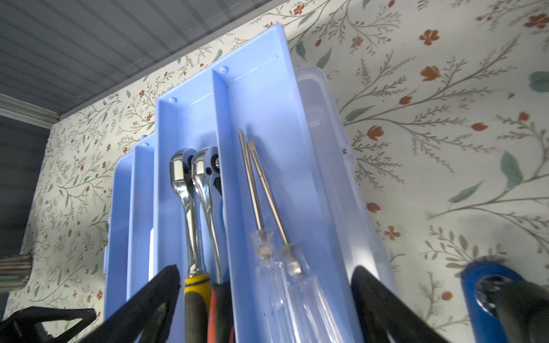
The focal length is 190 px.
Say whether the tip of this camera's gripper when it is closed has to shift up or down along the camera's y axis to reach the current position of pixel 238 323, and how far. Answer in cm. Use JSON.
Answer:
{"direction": "down", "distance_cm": 2.1}

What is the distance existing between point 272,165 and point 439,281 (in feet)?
0.56

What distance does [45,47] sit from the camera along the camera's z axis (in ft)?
1.41

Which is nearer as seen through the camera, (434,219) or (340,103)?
(434,219)

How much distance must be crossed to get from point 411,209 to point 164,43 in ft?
1.72

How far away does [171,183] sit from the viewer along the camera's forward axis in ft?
0.44

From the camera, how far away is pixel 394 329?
66 millimetres

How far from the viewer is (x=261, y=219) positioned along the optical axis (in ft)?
0.38

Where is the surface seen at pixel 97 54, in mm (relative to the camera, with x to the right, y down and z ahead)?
(-393, -248, 451)

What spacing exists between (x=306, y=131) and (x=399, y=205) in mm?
147

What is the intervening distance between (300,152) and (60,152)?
0.79m

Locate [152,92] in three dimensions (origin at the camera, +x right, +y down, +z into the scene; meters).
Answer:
(-0.245, -0.154, 0.420)

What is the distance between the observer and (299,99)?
0.339 feet

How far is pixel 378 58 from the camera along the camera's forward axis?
0.22 metres

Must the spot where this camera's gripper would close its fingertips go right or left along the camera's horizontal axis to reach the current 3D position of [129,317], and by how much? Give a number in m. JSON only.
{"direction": "left", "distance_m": 0.043}

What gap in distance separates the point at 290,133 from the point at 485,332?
19.8 centimetres

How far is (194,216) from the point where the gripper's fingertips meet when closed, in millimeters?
63

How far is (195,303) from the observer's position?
0.11 m

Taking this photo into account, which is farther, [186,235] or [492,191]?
[492,191]

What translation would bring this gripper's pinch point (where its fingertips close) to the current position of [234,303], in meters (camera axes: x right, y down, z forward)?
(-0.014, 0.013, 0.001)

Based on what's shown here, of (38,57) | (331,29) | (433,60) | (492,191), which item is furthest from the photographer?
(38,57)

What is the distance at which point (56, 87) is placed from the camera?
56.0 centimetres

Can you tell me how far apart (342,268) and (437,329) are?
6.01 inches

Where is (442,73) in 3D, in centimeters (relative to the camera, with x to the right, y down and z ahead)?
(17.6, -8.7, 19.0)

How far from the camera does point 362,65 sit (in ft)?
0.74

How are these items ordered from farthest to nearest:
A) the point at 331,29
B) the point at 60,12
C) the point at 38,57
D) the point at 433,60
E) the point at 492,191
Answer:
the point at 38,57 → the point at 60,12 → the point at 331,29 → the point at 433,60 → the point at 492,191

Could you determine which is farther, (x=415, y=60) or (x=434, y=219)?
(x=415, y=60)
